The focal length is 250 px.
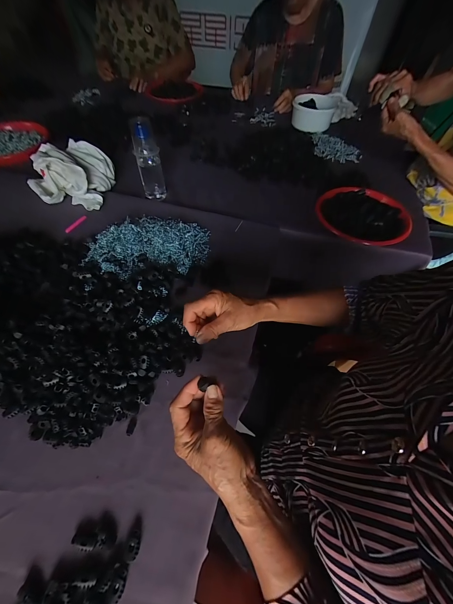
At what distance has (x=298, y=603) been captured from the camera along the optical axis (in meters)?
0.21

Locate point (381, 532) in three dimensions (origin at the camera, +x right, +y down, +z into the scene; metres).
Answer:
(0.109, 0.162, 0.172)

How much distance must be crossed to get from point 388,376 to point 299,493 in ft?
0.58

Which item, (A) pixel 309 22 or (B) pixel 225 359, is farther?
(A) pixel 309 22

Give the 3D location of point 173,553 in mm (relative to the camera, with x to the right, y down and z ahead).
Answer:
(-64, 297, 285)

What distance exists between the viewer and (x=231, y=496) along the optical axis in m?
0.23

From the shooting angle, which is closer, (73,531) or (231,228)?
(73,531)

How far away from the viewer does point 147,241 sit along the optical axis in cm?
56.0

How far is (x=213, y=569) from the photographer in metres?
0.54

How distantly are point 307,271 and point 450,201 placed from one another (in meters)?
0.42

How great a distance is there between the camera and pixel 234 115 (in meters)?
1.04

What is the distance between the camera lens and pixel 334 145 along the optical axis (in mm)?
898

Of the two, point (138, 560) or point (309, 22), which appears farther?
point (309, 22)

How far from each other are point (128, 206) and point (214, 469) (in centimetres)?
63.7

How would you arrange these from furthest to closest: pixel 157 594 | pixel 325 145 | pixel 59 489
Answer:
pixel 325 145
pixel 59 489
pixel 157 594

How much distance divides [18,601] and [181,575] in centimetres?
17.2

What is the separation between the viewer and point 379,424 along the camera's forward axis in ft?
0.72

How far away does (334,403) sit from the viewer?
290mm

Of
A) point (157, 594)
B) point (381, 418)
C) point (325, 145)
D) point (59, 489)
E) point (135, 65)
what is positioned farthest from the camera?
point (135, 65)

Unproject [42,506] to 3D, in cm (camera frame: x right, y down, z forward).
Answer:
(-23.3, 25.9, 30.3)

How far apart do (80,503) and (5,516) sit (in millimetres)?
90

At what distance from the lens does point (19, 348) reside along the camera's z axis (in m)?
0.39

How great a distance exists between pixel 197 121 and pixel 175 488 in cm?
120.8
